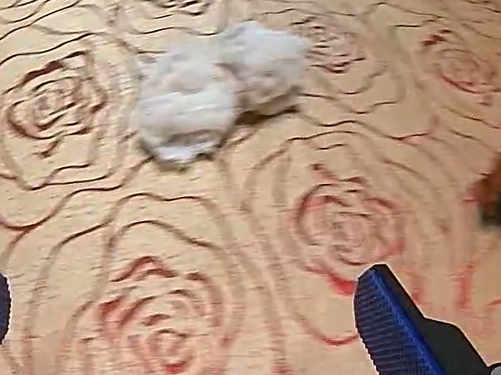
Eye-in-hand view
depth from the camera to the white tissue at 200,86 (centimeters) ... 24
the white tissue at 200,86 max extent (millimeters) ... 91
